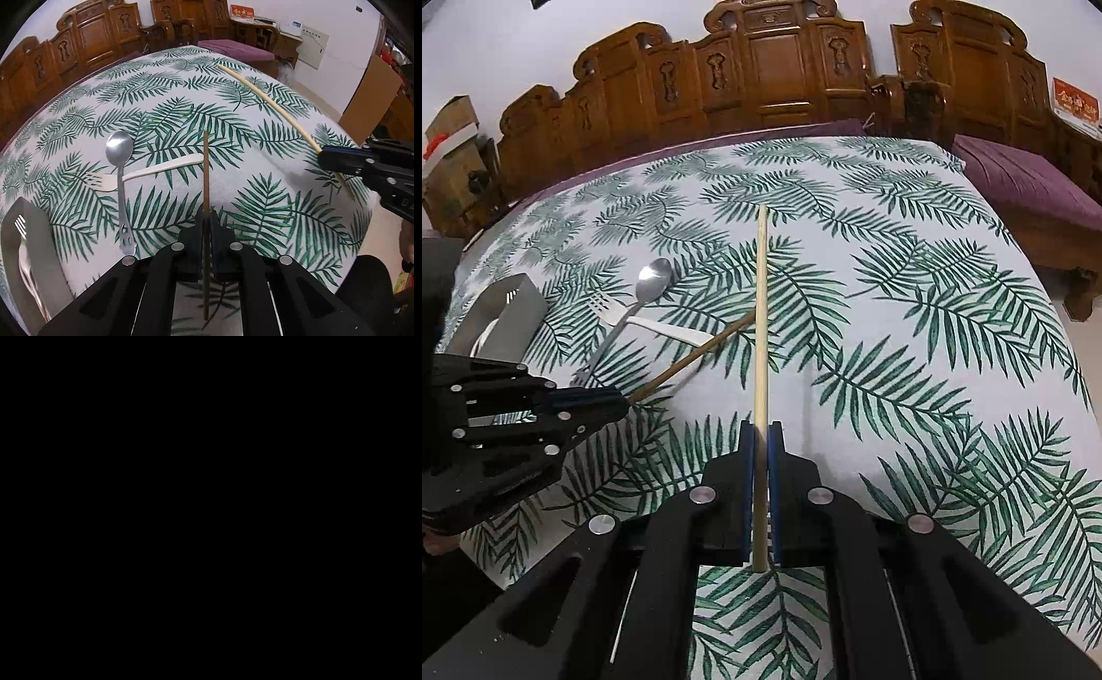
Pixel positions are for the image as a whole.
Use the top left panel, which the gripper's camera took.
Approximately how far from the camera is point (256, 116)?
0.797 ft

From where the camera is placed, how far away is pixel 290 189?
0.575 feet

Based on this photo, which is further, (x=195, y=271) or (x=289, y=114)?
(x=289, y=114)

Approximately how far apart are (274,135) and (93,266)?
0.29 meters

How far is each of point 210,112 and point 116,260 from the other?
24.4 centimetres

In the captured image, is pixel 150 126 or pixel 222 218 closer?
pixel 222 218

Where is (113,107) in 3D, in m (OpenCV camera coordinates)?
(-0.185, -0.137, 0.257)

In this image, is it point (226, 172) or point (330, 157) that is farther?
point (226, 172)

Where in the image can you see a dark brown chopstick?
(205,165)

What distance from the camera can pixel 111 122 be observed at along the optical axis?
234 millimetres

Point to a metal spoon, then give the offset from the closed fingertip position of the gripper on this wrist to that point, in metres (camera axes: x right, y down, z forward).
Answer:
(120, 157), offset (-0.112, -0.058, 0.052)

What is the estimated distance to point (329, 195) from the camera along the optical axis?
0.17 m

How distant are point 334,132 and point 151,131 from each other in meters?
0.35

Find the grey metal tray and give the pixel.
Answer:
[36, 248]

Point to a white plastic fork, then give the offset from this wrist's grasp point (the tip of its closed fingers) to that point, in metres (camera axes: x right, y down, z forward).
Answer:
(156, 168), offset (-0.060, -0.043, 0.054)

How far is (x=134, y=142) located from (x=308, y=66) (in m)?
1.77

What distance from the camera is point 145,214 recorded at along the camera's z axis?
6.13 inches

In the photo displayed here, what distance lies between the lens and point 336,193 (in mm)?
173

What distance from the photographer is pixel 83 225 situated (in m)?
0.14

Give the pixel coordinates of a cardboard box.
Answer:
[370, 101]

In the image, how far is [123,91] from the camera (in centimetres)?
29.2

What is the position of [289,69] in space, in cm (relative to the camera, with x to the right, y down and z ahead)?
(86.1, -110.2, 120.1)
